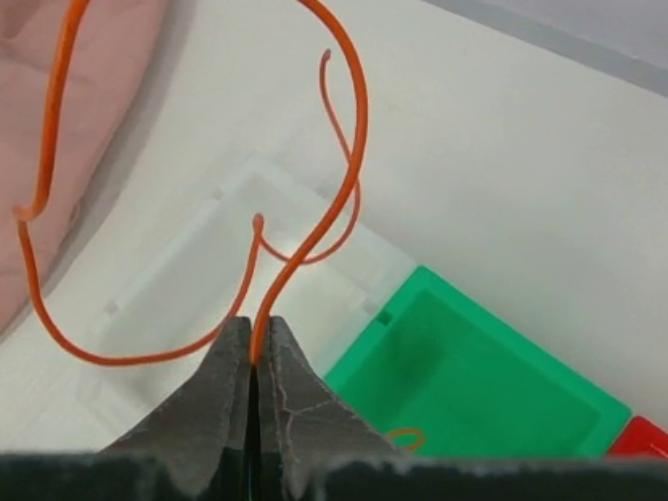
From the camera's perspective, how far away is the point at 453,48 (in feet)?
1.697

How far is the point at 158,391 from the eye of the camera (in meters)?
0.435

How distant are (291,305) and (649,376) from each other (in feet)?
0.696

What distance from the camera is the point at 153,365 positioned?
1.432 feet

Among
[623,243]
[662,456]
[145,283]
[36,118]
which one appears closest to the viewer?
[662,456]

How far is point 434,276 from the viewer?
0.365 metres

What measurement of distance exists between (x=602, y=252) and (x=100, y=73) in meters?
0.374

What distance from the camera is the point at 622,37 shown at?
1.628ft

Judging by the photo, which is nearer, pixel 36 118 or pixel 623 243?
pixel 623 243

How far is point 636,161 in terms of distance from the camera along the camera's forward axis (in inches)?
18.40

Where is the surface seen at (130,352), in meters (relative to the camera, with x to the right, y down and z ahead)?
(-0.123, 0.062, 0.409)

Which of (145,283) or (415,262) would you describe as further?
(415,262)

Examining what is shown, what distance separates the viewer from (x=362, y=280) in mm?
447

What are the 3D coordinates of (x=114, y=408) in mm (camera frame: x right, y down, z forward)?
(-138, 100, 425)

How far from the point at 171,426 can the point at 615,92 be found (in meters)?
0.473

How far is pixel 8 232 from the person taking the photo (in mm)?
471

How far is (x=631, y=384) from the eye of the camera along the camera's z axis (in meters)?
0.412

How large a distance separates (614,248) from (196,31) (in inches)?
13.69

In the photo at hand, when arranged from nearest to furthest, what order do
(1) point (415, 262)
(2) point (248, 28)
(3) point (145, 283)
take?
(3) point (145, 283)
(1) point (415, 262)
(2) point (248, 28)

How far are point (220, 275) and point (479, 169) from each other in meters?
0.186

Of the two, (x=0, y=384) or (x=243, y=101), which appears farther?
(x=243, y=101)

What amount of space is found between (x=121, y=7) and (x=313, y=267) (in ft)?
0.888

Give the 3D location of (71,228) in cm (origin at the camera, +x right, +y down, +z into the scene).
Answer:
(-18.5, -1.5, 47.2)
